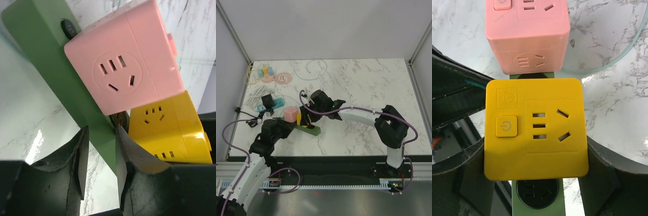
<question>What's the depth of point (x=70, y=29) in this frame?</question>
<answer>Around 122mm.</answer>
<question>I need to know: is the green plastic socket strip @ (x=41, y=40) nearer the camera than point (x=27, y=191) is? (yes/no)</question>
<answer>No.</answer>
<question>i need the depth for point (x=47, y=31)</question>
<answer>Around 109mm.</answer>
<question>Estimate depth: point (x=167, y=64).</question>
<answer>Around 102mm.</answer>
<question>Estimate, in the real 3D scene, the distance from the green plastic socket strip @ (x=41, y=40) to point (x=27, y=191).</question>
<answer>Around 101mm.</answer>
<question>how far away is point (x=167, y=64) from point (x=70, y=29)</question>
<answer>Around 70mm.</answer>
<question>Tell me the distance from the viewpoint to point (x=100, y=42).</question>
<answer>Around 100mm.</answer>
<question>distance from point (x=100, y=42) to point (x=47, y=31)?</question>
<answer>Around 37mm.</answer>
